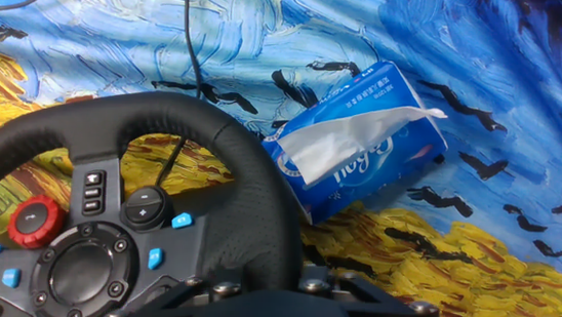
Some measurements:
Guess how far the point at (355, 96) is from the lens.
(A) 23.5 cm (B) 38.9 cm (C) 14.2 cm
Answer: B
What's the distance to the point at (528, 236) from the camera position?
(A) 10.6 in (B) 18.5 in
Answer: B
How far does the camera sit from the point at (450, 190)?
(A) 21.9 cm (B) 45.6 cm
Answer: B
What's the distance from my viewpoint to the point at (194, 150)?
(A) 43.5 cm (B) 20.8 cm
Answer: A
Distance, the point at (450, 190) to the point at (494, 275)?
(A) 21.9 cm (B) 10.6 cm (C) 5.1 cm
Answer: B
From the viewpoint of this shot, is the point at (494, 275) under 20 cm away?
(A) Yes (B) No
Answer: B
